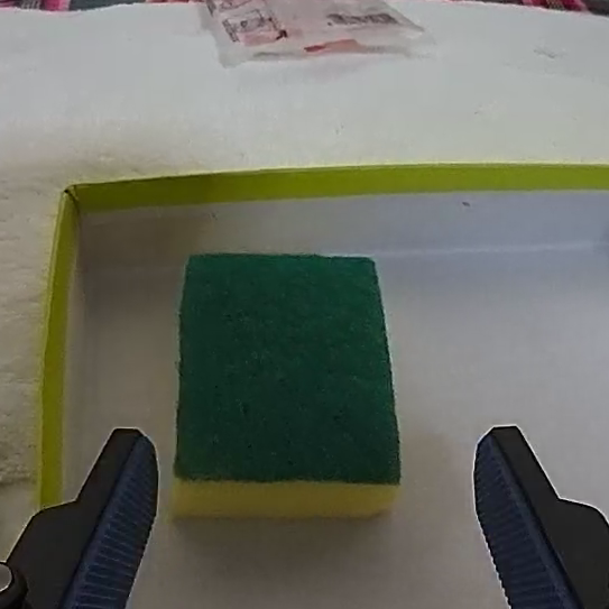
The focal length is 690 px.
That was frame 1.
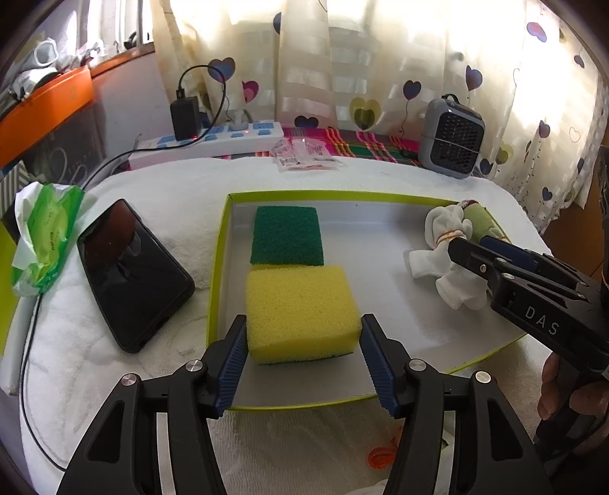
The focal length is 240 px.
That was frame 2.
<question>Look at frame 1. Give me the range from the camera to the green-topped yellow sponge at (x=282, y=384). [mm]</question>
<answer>Around 142 millimeters.</answer>
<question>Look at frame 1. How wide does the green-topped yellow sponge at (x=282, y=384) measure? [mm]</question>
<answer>Around 45 millimeters.</answer>
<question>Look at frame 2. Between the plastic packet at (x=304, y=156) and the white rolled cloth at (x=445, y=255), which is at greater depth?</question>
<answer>The plastic packet.</answer>
